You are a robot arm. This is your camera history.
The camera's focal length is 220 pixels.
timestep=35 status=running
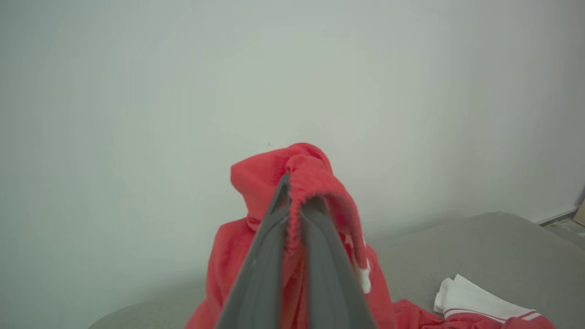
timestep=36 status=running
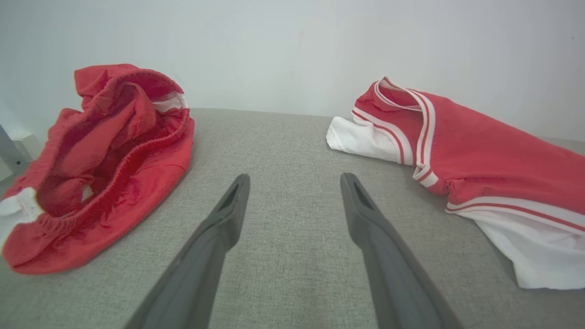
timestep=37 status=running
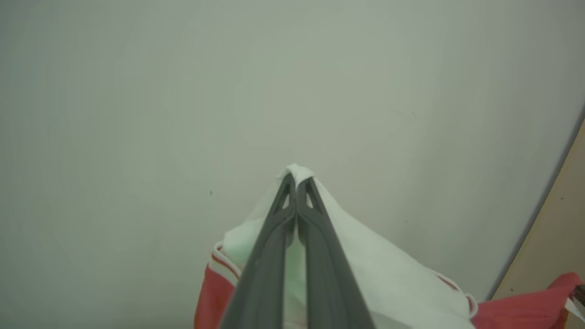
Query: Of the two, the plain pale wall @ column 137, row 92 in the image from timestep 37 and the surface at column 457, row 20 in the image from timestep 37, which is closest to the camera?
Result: the plain pale wall @ column 137, row 92 in the image from timestep 37
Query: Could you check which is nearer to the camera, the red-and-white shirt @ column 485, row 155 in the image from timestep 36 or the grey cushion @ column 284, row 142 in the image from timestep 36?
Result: the red-and-white shirt
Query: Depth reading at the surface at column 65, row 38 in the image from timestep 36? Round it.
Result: approximately 54 centimeters
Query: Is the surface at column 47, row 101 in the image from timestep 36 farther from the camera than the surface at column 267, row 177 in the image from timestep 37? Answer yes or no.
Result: yes
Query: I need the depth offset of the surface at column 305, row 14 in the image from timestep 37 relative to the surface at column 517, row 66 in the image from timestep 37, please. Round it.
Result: approximately -16 centimeters
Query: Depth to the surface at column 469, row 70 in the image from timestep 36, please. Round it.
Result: approximately 54 centimeters
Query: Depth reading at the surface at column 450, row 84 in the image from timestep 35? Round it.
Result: approximately 58 centimeters
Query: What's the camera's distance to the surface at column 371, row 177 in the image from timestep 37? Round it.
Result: approximately 56 centimeters
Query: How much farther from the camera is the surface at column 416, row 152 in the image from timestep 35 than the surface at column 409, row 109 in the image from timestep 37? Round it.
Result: 10 centimeters
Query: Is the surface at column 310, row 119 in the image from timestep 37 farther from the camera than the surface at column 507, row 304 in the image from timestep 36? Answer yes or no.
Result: yes
